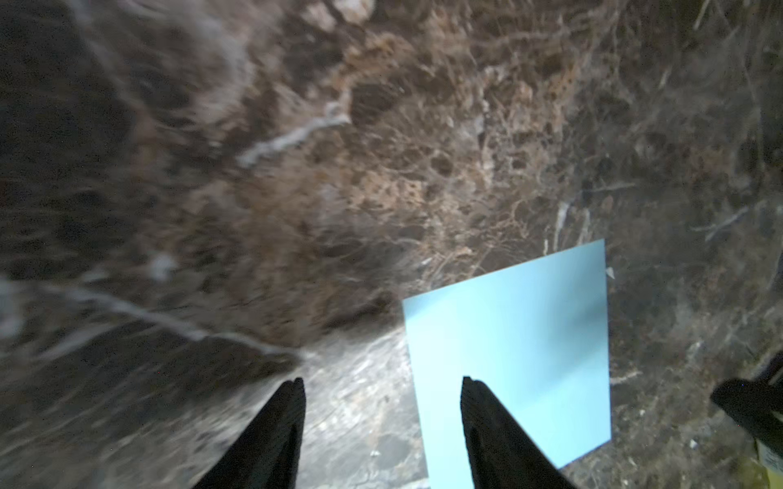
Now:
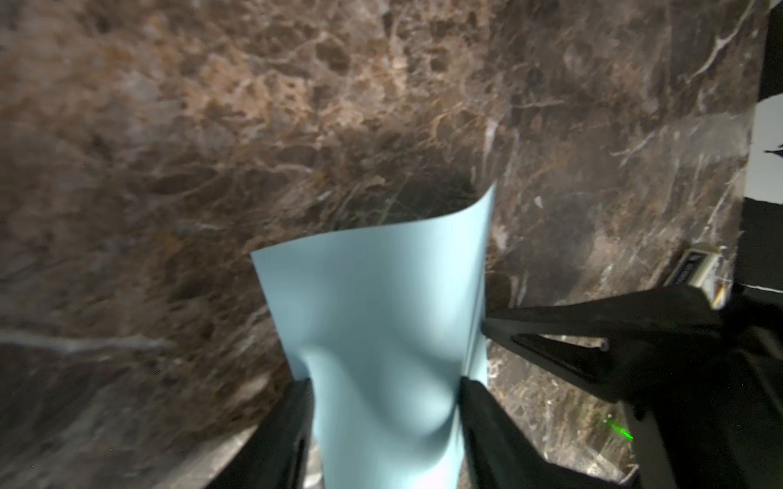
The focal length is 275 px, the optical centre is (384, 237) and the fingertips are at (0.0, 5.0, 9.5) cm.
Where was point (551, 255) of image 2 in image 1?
[624, 324]
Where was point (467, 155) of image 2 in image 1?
[541, 231]
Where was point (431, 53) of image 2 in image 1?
[513, 156]
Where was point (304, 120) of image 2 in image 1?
[418, 208]
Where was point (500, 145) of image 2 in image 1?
[572, 223]
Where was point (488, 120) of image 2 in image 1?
[560, 203]
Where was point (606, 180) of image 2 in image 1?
[688, 254]
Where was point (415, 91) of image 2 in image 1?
[499, 184]
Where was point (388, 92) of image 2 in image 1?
[478, 186]
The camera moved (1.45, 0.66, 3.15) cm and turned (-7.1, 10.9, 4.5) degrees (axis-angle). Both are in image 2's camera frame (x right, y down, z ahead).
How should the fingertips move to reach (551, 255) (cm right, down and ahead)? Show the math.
In image 1: (624, 324)
Lens distortion: small, but non-square pixels can throw off triangulation
Depth by eye ≈ 15.6 cm
Right of the camera = (x − centre x) × depth ÷ focal length = (551 − 384) × 15.6 ÷ 275 = 9.5 cm
Down from the camera = (y − centre y) × depth ÷ focal length = (255 − 237) × 15.6 ÷ 275 = 1.0 cm
Offset = (right, down, depth) − fingertips = (9.5, 1.0, 15.6) − (0.0, 5.0, 9.5) = (9.5, -4.0, 6.1) cm
Would the fingertips close on that exact spot? no
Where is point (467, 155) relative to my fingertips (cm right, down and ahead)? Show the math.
In image 1: (541, 231)
Lens distortion: small, but non-square pixels can throw off triangulation
Depth by eye ≈ 11.3 cm
Right of the camera ≈ 3.4 cm
Down from the camera ≈ -3.2 cm
Offset = (right, down, depth) − fingertips = (3.4, -3.2, 11.3) − (0.0, 5.0, 9.5) = (3.4, -8.2, 1.8) cm
Would the fingertips close on that exact spot? no
